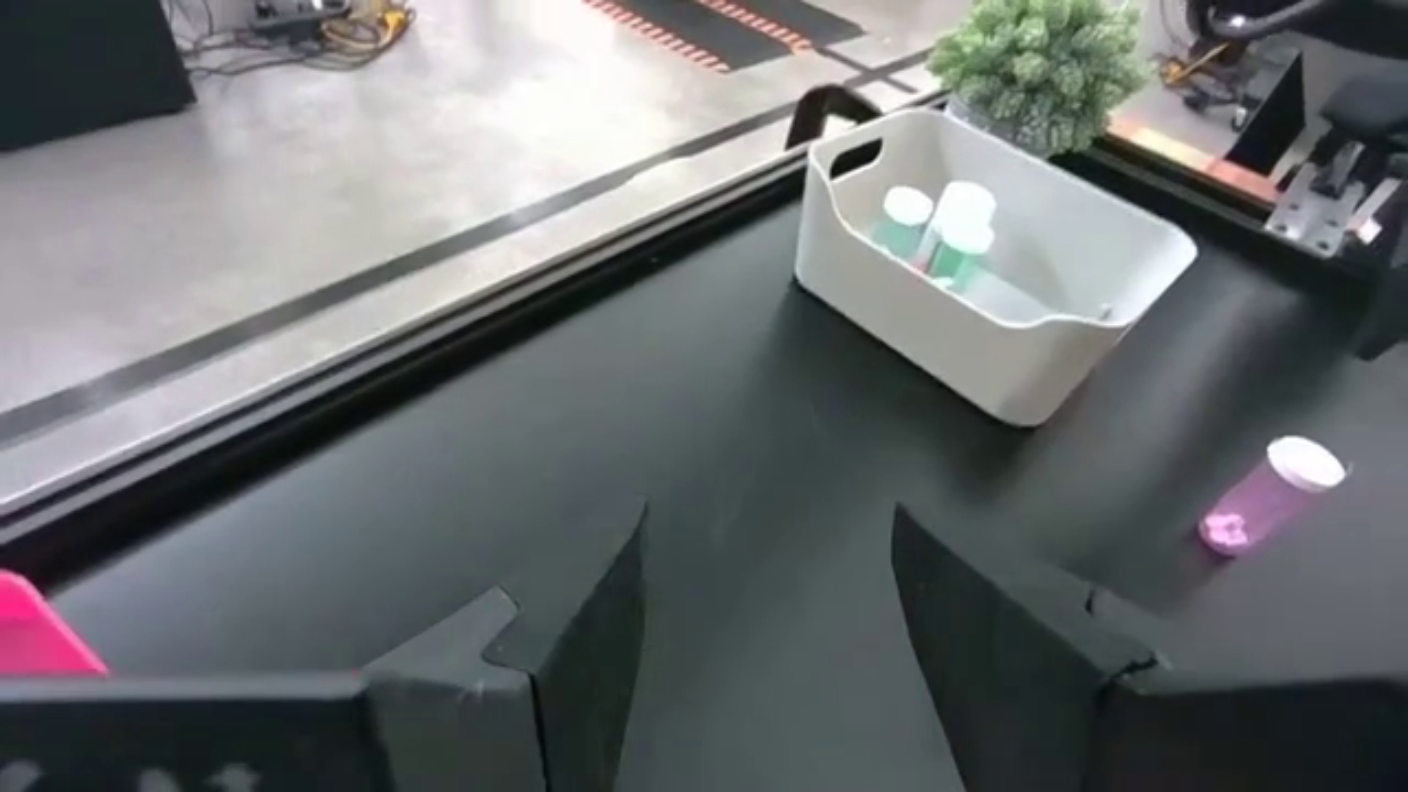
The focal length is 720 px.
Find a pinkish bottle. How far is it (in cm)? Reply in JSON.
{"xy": [1303, 471], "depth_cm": 30.6}
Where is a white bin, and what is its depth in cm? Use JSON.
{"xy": [1087, 254], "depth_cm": 43.4}
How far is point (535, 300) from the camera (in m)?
0.392
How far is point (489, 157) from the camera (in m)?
1.999
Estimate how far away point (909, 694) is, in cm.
27.5
